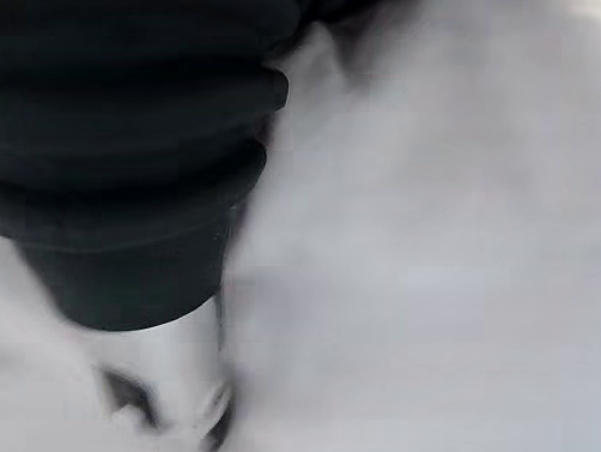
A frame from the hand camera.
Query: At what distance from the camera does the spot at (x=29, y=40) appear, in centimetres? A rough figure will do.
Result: around 9 centimetres
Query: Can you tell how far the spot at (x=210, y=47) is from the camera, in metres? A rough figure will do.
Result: around 0.07 metres
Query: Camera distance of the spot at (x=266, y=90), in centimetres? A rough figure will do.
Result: around 8 centimetres
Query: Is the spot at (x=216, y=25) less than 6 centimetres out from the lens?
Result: no
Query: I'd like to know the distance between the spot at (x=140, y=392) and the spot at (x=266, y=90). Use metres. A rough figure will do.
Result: around 0.09 metres
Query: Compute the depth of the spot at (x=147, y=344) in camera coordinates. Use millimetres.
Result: around 105 millimetres
